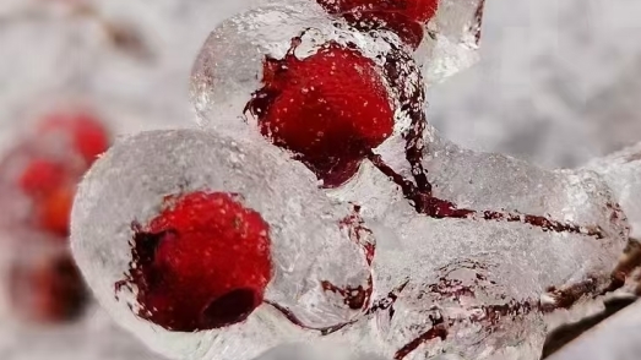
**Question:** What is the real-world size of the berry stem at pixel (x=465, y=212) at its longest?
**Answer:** 0.016 m

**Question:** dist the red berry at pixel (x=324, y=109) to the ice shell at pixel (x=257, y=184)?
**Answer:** 0.006 m

